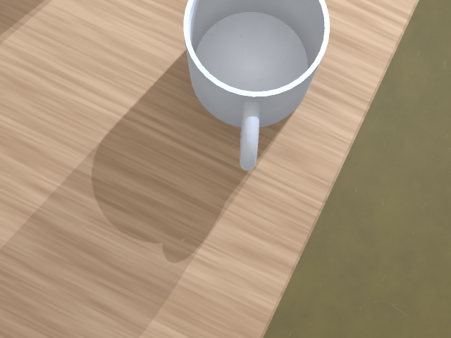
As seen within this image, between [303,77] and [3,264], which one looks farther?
[3,264]

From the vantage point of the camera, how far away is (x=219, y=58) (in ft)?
1.803

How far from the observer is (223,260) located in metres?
0.534

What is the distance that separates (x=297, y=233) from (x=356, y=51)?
0.445ft

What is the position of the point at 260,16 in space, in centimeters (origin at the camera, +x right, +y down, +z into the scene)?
(2.5, -10.7, 55.4)

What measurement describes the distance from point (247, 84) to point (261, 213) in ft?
0.295

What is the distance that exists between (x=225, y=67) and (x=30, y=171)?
15.3 cm

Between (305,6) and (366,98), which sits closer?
(305,6)

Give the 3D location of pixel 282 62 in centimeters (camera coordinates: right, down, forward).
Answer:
(4.0, -7.5, 55.0)

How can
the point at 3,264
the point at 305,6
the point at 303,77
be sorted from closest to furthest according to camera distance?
the point at 303,77, the point at 305,6, the point at 3,264

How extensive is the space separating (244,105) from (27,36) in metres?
0.183

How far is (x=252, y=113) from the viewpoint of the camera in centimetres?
46.4

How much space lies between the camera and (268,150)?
0.545 m

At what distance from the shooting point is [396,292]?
1439 millimetres

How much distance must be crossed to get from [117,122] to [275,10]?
133 millimetres

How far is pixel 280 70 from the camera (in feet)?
1.800

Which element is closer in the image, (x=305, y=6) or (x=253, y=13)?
(x=305, y=6)

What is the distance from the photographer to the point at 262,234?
536mm

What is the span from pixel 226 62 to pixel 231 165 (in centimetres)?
7.3

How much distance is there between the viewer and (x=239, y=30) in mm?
553

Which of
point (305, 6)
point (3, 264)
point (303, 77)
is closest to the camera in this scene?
point (303, 77)

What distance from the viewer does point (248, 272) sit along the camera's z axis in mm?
533

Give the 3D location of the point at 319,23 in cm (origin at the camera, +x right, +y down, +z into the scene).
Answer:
(5.7, -8.9, 47.9)
